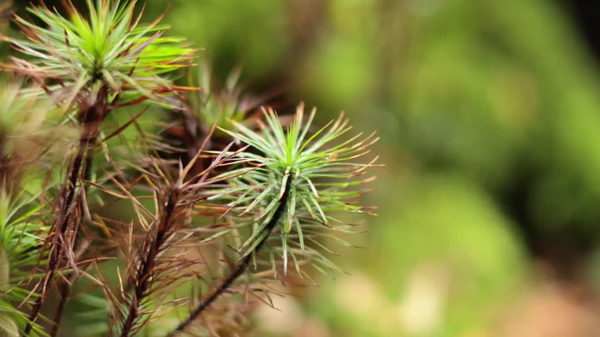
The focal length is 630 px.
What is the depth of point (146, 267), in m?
0.085
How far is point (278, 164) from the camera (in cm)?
8.8
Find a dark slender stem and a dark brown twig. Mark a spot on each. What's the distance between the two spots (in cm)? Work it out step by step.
Dark slender stem: pixel (69, 202), depth ≈ 8.6 cm
Dark brown twig: pixel (239, 266), depth ≈ 9.2 cm
Difference across the image ≈ 2.5 cm
Depth difference = 9.2 - 8.6 = 0.6 cm
Distance = √(difference across the image² + depth difference²) = √(2.5² + 0.6²) = 2.6 cm
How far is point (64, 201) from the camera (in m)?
0.086
